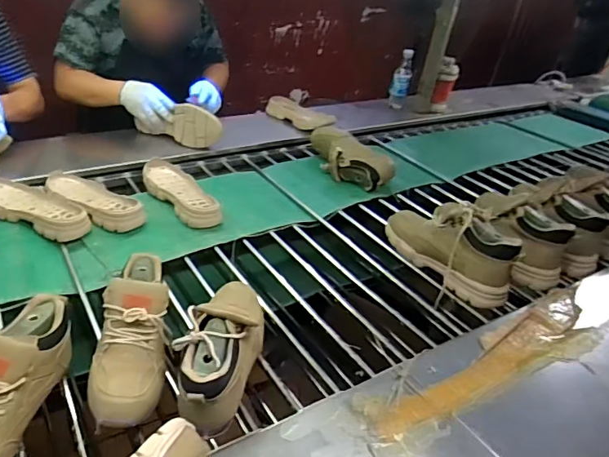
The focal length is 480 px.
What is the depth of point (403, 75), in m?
1.725
